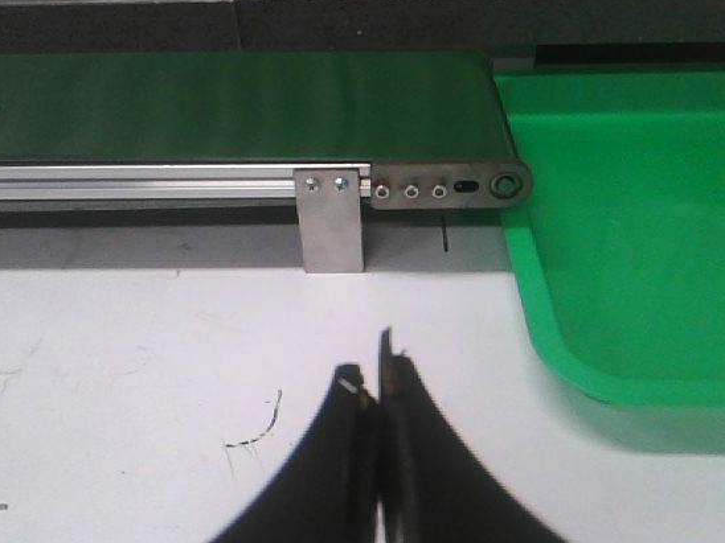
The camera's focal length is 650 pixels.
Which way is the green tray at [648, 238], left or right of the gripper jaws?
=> Right
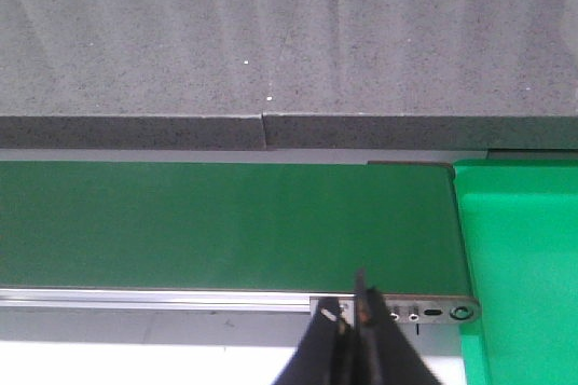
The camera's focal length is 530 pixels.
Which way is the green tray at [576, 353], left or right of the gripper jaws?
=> Right
